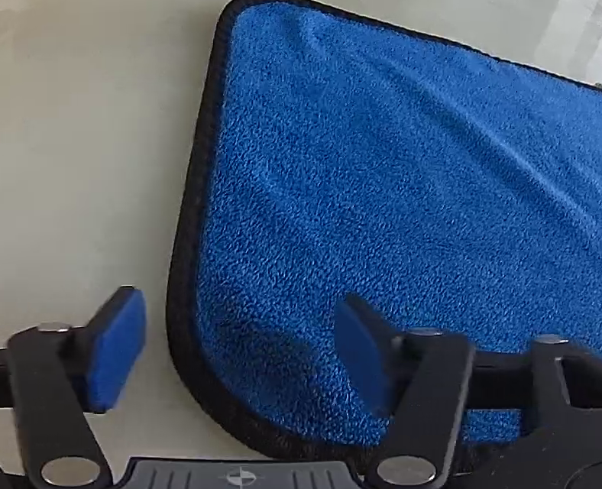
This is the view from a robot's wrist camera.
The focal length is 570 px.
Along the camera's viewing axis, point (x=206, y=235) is 19 cm out.
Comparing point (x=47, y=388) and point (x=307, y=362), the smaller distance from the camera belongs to point (x=47, y=388).
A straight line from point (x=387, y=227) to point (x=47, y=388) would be 16 cm long.
